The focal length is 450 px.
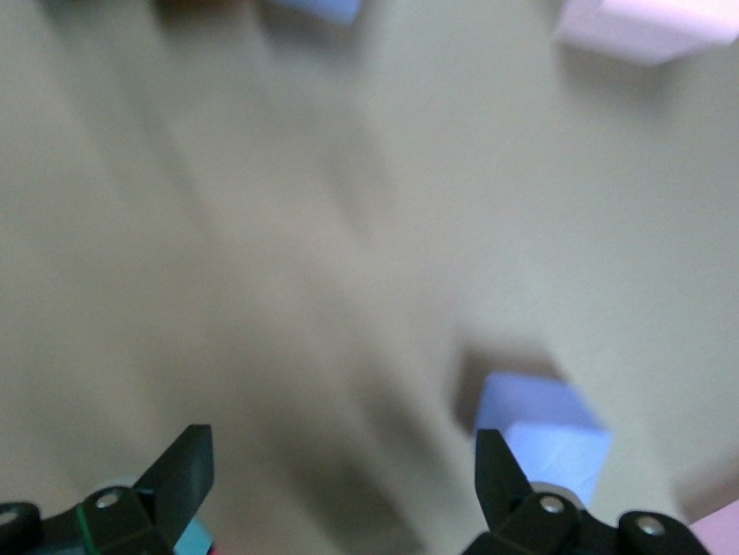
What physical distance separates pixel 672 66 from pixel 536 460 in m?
0.24

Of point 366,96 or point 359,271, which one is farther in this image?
point 359,271

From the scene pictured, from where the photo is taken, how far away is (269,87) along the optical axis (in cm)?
26.1

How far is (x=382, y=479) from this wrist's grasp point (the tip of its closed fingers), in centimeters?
19.5

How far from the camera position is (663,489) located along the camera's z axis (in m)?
0.33

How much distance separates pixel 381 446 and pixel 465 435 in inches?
2.45

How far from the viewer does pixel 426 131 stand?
264mm

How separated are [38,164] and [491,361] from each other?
32.0 cm

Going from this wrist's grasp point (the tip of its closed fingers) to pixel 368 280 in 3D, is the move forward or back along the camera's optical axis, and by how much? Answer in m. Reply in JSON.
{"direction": "forward", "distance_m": 0.128}

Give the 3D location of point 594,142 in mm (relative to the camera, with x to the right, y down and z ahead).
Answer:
(130, -82, 261)

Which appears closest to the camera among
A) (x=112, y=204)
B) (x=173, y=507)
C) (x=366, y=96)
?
(x=173, y=507)

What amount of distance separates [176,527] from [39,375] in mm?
279

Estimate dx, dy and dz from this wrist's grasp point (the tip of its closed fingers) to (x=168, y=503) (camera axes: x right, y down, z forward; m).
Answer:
(-0.045, -0.003, -0.045)

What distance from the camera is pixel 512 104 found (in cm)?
25.8

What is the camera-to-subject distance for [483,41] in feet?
0.82

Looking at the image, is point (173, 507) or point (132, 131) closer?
point (173, 507)

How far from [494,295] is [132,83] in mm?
258

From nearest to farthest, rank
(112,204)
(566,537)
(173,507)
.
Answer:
(566,537), (173,507), (112,204)

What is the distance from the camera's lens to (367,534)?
354 millimetres

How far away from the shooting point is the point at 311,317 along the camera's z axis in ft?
0.99

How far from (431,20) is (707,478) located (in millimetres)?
366

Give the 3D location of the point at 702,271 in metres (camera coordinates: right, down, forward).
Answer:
(0.208, -0.007, 0.280)

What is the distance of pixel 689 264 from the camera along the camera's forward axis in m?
0.28

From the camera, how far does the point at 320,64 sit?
0.26 meters

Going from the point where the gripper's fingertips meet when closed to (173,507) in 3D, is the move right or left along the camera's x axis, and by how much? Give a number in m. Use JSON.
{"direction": "left", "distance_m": 0.045}

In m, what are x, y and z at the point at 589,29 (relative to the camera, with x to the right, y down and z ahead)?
(0.111, -0.130, 0.228)
